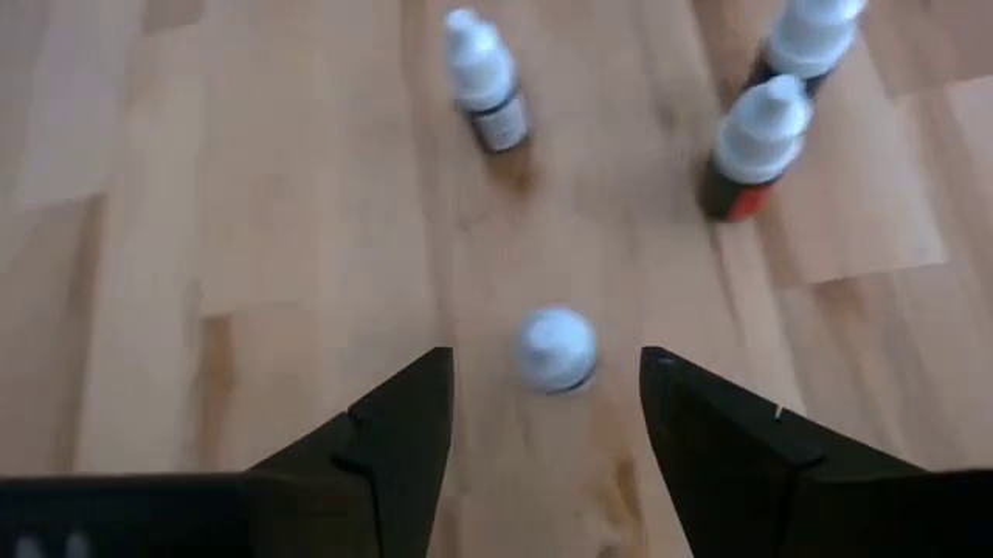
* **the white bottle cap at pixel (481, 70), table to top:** 4.8 centimeters
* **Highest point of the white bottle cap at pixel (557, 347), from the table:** 4.8 centimeters
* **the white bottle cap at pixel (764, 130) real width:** 1.7 centimeters
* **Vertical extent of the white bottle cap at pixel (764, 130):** 4.8 centimeters
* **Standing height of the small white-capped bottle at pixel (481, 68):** 4.7 centimeters
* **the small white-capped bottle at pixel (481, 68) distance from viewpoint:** 12.5 centimeters
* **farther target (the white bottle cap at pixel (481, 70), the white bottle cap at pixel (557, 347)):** the white bottle cap at pixel (481, 70)
